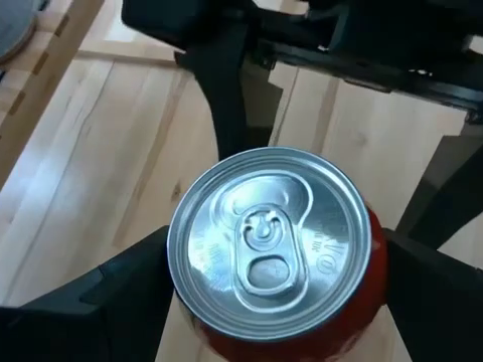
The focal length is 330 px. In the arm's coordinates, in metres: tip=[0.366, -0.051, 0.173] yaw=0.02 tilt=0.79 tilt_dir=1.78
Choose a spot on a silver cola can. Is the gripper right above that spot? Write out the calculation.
Silver cola can: pixel (278, 247)
Spot straight below the gripper: (276, 240)
Error right in the image ≈ 0.003 m
Error up in the image ≈ -0.008 m
Image right, in the arm's axes = (cos(yaw), sin(yaw)) = (cos(0.02), sin(0.02)) = (1.000, 0.020)
Image up, in the arm's axes = (-sin(yaw), cos(yaw)) = (-0.020, 1.000)
Move = error right * image right + error up * image up = 0.003 * (1.000, 0.020) + (-0.008) * (-0.020, 1.000) = (0.003, -0.008) m
New position = tip + move = (0.366, -0.051) + (0.003, -0.008) = (0.369, -0.059) m
Distance to move = sqrt(0.003^2 + (-0.008)^2) = 0.009 m
Lined up (within 0.02 m)? 0.009 < 0.02, so yes
